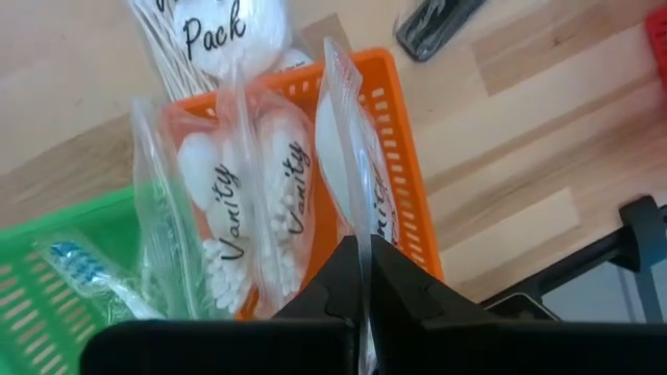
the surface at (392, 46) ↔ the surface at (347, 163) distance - 138 mm
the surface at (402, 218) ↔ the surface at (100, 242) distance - 167 mm
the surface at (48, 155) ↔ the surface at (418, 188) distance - 215 mm
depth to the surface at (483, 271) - 255 mm
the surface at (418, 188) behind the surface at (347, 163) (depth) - 67 mm
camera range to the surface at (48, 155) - 198 mm
